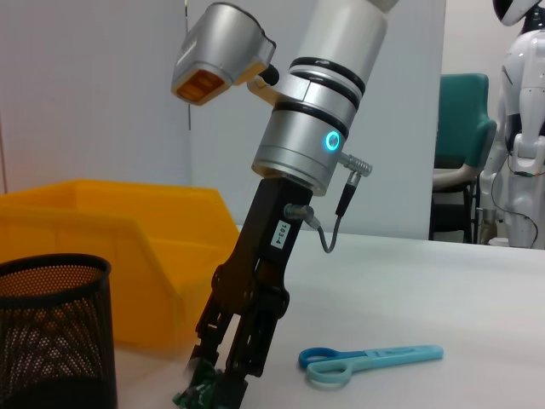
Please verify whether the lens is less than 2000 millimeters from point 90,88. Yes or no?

yes

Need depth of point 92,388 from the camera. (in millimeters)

The depth is 326 millimeters.

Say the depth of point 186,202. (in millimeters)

Estimated at 534 millimeters.

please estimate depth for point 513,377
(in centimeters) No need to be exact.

Its depth is about 40 centimeters.

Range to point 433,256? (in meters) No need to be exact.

Around 0.70 meters.

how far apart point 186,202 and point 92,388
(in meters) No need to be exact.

It's about 0.24 meters.

